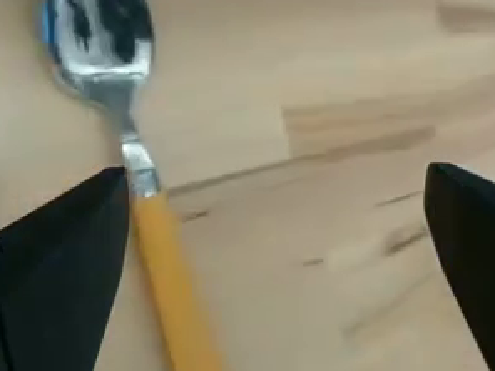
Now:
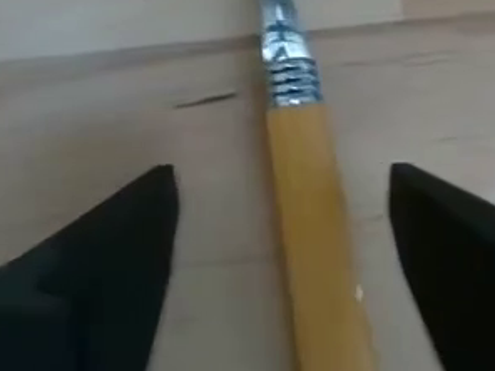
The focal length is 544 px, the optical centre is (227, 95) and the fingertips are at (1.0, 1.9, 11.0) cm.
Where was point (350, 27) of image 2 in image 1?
[270, 165]
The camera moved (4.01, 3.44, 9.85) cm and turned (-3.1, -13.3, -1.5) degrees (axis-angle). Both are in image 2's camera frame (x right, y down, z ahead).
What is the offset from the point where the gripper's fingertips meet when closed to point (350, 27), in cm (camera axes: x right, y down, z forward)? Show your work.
In image 1: (270, 165)
Lens distortion: small
With the camera's turn undone = (270, 165) rotated by (3.1, 13.3, 1.5) degrees = (400, 141)
Parallax in y = 141 - 27 = 114 px
Pixels from centre = 141 - 95 = 46 px
Depth = (focal length * move down - pixels from centre * move ahead) / parallax = (544 * 3.44 - 46 * 9.85) / 114 = (1871.36 - 453.1) / 114 = 1418.26 / 114 = 12.4 cm
Right of the camera = (x - centre x) * depth / focal length = (350 - 227) * 12.4 / 544 = 2.8 cm
Down from the camera = (y - centre y) * depth / focal length = (27 - 95) * 12.4 / 544 = -1.6 cm
From the fingertips = (right, down, depth) - fingertips = (2.8, -1.6, 12.4) - (1.0, 1.9, 11.0) = (1.8, -3.5, 1.4) cm
Between the fingers? no
